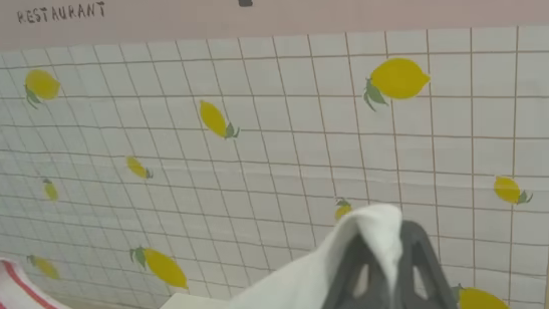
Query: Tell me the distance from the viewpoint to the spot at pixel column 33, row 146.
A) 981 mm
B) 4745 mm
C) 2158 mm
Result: A
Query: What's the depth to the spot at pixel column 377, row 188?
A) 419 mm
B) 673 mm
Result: B
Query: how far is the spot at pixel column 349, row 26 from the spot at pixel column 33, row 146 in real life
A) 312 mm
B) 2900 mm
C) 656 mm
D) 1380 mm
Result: C
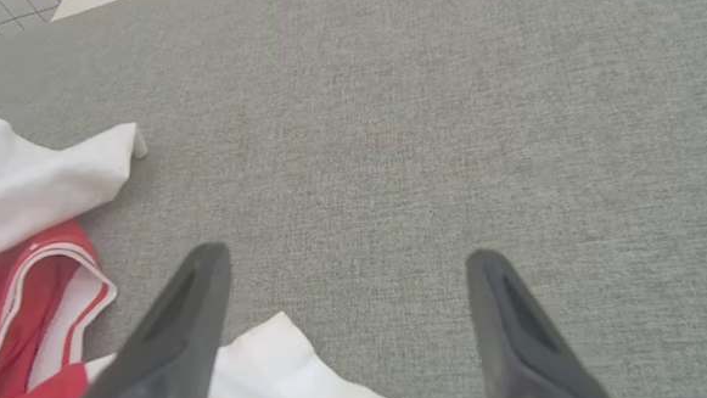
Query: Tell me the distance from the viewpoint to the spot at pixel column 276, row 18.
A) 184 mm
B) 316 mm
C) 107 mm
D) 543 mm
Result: B
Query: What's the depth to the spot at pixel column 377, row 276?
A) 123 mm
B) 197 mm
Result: B
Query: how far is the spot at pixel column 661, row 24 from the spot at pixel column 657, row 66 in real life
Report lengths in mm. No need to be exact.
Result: 23 mm.
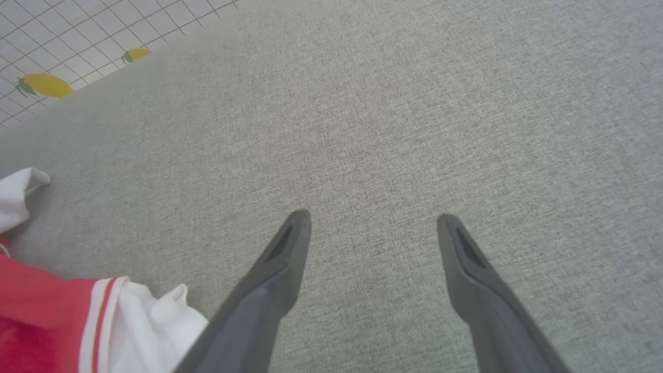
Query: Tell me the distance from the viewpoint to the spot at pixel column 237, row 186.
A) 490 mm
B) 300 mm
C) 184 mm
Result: C
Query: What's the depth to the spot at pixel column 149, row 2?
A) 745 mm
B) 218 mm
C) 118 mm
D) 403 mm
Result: A
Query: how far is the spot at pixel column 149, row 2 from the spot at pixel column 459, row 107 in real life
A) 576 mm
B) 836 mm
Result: B
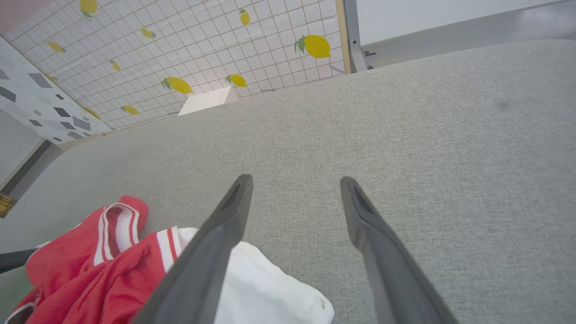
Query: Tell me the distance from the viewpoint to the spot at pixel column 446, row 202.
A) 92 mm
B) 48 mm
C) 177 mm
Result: C
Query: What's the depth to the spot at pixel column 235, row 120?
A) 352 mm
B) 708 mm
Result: A
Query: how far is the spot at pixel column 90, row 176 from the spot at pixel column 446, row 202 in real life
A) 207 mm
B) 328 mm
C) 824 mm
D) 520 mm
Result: D
